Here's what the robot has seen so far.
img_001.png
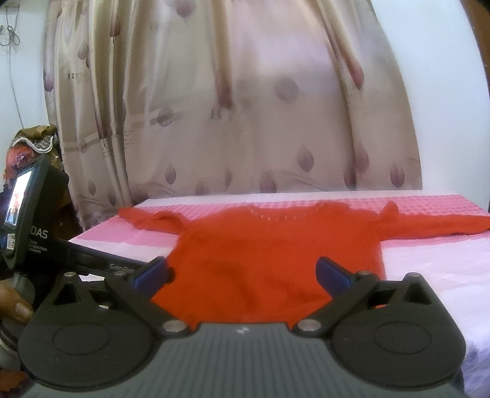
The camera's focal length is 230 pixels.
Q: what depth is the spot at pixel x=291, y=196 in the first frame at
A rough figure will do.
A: Approx. 72 centimeters
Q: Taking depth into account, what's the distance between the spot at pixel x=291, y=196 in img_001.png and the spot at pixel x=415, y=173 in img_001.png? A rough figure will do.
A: Approx. 44 centimeters
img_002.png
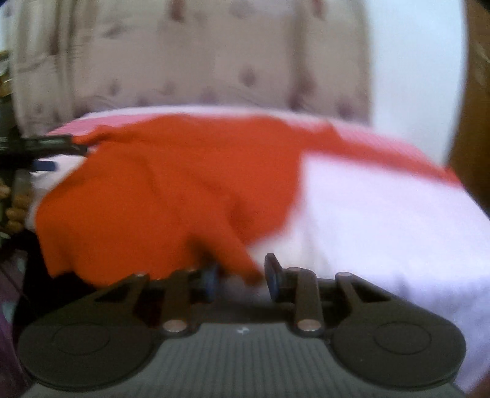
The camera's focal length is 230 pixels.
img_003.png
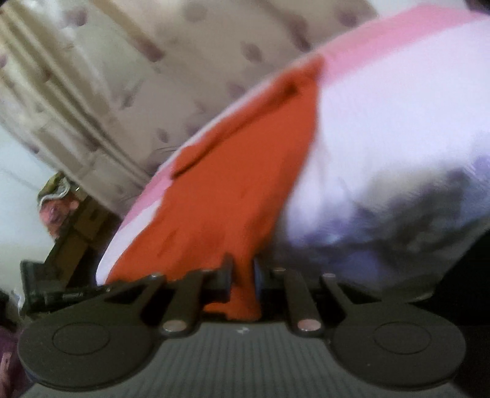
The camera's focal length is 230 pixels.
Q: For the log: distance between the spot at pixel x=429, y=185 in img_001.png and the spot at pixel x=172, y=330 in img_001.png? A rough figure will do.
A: Approx. 86 centimeters
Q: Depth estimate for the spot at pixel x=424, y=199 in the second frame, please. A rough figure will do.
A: Approx. 31 centimeters
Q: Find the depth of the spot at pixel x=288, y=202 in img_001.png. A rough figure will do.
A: Approx. 66 centimeters
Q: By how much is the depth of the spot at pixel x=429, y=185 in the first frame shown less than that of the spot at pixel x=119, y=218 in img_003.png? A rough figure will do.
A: 63 centimeters
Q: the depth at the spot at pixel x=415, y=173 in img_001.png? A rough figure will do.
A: Approx. 60 centimeters
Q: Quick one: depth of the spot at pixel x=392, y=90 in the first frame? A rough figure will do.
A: Approx. 54 centimeters
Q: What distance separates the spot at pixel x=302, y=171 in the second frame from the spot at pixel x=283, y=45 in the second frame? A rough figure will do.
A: Approx. 49 centimeters
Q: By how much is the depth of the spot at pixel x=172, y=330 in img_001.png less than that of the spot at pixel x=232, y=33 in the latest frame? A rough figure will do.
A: 50 centimeters
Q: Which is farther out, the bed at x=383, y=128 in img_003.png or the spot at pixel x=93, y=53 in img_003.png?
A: The spot at pixel x=93, y=53 in img_003.png
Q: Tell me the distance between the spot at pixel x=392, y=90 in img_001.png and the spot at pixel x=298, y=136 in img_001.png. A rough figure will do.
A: Approx. 35 centimeters
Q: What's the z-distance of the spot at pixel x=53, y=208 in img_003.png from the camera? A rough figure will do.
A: Approx. 102 centimeters
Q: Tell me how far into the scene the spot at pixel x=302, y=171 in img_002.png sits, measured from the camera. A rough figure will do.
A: Approx. 33 centimeters
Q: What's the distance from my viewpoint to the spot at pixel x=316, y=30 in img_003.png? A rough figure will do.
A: Approx. 47 centimeters
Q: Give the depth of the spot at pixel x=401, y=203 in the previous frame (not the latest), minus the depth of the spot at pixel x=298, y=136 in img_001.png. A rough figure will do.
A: -41 centimeters
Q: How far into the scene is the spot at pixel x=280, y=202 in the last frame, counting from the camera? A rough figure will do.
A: Approx. 19 centimeters
